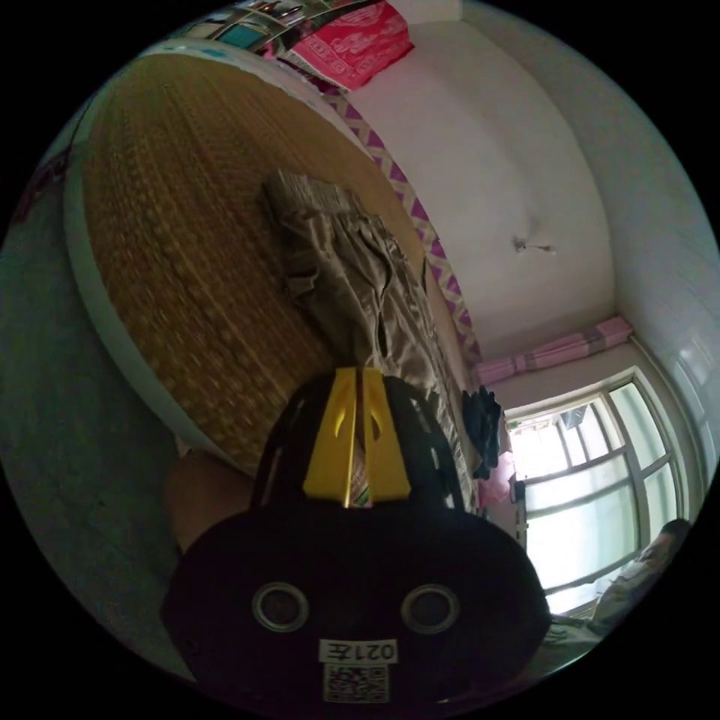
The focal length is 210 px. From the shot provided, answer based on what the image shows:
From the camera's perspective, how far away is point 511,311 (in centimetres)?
197.0

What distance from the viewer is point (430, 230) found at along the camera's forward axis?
1702 mm

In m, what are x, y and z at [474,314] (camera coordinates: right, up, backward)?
(1.226, 0.590, -2.138)

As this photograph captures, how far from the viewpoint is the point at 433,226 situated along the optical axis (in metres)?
1.671

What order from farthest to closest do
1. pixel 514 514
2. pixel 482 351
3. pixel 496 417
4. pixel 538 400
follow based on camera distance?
pixel 482 351, pixel 538 400, pixel 514 514, pixel 496 417

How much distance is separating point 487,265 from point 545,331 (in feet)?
3.597

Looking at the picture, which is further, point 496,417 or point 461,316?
point 461,316

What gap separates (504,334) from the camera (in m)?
2.152

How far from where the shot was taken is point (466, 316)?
2.170 meters

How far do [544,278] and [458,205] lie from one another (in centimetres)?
117.2

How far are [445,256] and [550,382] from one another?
1693 mm

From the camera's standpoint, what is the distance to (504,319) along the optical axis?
204.9 centimetres

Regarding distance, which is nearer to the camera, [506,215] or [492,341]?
[506,215]

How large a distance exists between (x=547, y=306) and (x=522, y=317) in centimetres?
33.6

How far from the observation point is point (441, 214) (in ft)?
5.172

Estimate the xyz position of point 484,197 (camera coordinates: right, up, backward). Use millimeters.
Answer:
(1071, 1523, -1344)

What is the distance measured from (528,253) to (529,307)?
0.612m

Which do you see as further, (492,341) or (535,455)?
(492,341)

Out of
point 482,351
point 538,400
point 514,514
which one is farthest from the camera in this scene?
point 482,351

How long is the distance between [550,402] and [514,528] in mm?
1245

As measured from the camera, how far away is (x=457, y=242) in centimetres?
171.3

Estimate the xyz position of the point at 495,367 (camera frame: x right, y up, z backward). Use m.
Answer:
(1.477, 0.003, -2.125)

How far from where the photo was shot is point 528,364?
193.8 cm
